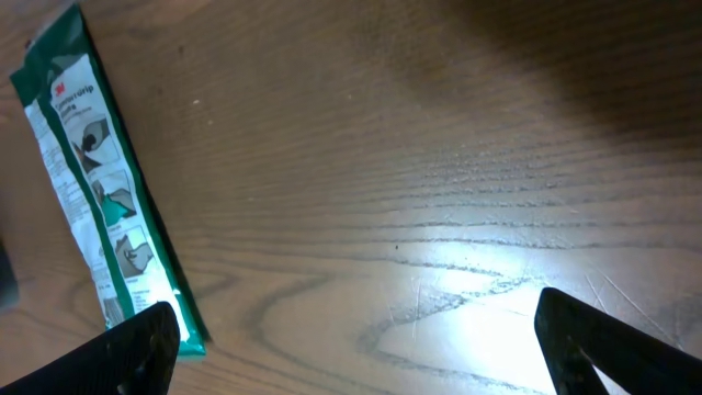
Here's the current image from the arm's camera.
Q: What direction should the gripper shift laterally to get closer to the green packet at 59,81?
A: left
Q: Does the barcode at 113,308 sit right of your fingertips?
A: no
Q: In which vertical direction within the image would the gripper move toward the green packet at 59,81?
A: up
